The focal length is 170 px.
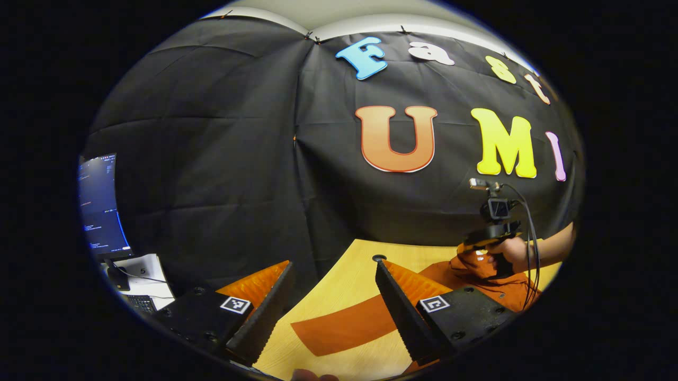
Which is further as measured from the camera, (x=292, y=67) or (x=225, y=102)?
(x=292, y=67)

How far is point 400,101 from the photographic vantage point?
0.544 m

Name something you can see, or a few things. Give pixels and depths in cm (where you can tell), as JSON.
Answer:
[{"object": "monitor", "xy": [100, 206]}, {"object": "keyboard", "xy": [139, 302]}, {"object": "wooden table", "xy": [339, 275], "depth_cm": 43.2}, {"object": "orange garment", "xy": [476, 280]}]

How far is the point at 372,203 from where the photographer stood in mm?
634

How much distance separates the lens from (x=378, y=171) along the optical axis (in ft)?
1.942

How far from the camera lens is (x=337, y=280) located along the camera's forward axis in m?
0.407

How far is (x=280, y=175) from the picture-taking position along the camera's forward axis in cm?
64.0

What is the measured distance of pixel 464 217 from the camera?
492 mm

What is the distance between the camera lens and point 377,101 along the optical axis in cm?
57.7

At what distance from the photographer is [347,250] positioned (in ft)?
1.925

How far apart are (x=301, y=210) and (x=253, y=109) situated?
519 millimetres

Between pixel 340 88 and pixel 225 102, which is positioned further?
pixel 340 88

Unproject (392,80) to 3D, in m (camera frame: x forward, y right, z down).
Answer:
(0.536, 0.227, -0.542)

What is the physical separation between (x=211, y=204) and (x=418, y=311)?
61.0 centimetres

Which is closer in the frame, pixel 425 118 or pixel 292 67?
pixel 425 118

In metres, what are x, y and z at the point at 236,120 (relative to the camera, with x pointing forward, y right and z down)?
(0.488, -0.374, -0.302)

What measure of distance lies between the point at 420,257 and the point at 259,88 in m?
0.965

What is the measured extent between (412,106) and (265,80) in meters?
0.624
